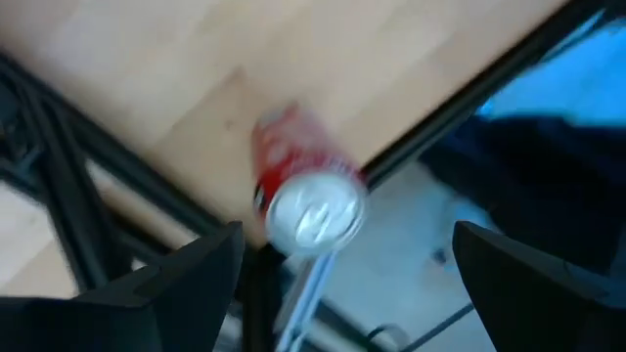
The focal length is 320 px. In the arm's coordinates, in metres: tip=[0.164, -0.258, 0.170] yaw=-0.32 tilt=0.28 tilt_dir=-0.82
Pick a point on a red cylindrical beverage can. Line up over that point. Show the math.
Red cylindrical beverage can: at (298, 194)
Spot straight below the gripper: (294, 139)
Gap right in the image: about -0.004 m
Gap up in the image: about -0.020 m
Image right, in the arm's axes = (cos(yaw), sin(yaw)) = (cos(-0.32), sin(-0.32)) = (0.949, -0.315)
Image up, in the arm's axes = (-sin(yaw), cos(yaw)) = (0.315, 0.949)
Move = gap right * image right + gap up * image up = -0.004 * (0.949, -0.315) + (-0.020) * (0.315, 0.949) = (-0.010, -0.018) m
Target = tip + move = (0.164, -0.258) + (-0.010, -0.018) = (0.154, -0.276) m
Length of the move = sqrt((-0.010)^2 + (-0.018)^2) = 0.021 m
Already lined up (within 0.02 m)? 0.021 >= 0.02, so no
